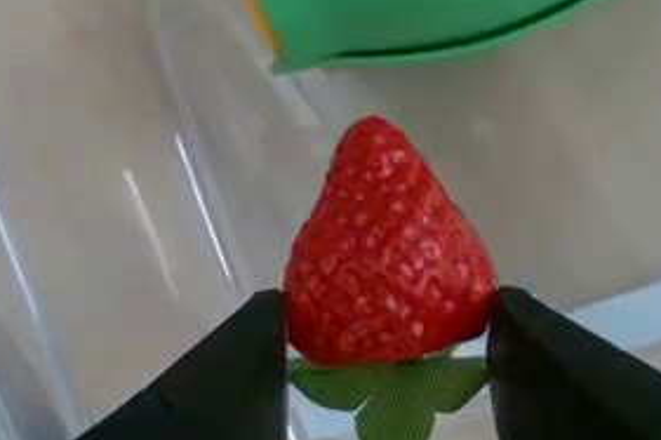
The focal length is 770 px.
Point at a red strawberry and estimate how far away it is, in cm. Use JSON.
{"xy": [391, 288], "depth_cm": 9.8}
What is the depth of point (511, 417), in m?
0.093
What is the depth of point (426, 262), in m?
0.099
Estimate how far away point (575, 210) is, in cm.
15.7
